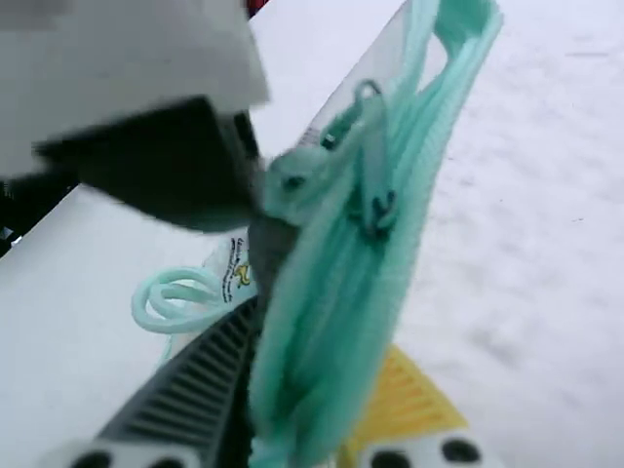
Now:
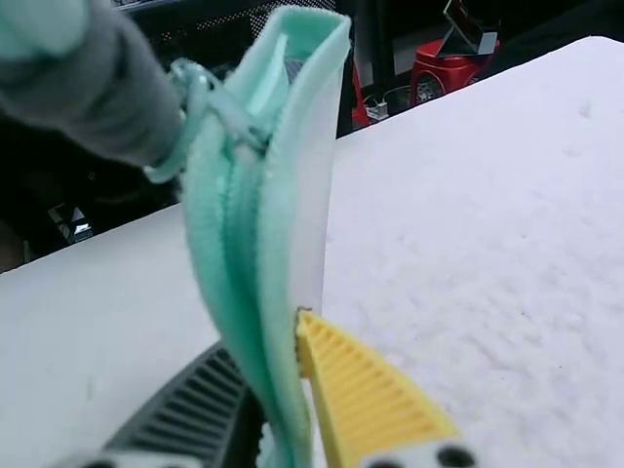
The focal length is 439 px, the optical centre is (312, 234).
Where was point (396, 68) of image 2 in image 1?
out of view
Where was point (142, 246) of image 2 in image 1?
[77, 251]
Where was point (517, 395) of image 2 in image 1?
[472, 251]
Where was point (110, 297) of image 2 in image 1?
[60, 314]
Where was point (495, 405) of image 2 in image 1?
[453, 269]
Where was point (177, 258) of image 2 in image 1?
[114, 250]
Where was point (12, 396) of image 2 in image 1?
out of view
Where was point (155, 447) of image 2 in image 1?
on the gripper
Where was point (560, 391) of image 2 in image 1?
[513, 231]
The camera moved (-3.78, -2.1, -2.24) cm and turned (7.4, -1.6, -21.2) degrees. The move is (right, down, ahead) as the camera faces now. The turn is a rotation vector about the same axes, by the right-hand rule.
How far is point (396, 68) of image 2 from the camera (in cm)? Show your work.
Match in image 1: out of view, so can't triangulate
Depth ≈ 203.8 cm
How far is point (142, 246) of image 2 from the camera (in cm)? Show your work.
Match in image 1: (77, 251)
Lens distortion: small
Without the rotation = (77, 251) rotated by (-7.4, 1.6, 21.2) degrees = (91, 223)
Parallax in x = 91 − 142 = -51 px
Pixels from centre = 91 − 312 = -221 px
Depth = (focal length × move right − pixels from centre × move ahead) ÷ parallax = (439 × (-3.78) − (-221) × (-2.24)) ÷ (-51) = (-1659.42 − 495.04) ÷ (-51) = -2154.46 ÷ (-51) = 42.2 cm
